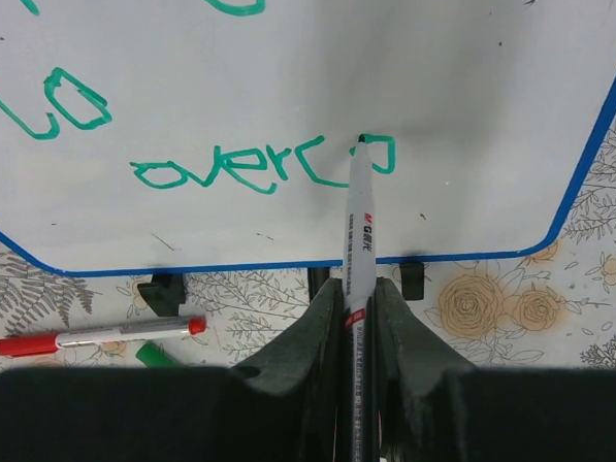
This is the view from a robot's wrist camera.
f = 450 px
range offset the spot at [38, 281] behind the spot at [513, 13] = 19.3 cm.
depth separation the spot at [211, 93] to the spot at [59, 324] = 15.5 cm.
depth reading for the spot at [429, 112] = 16.2 cm.
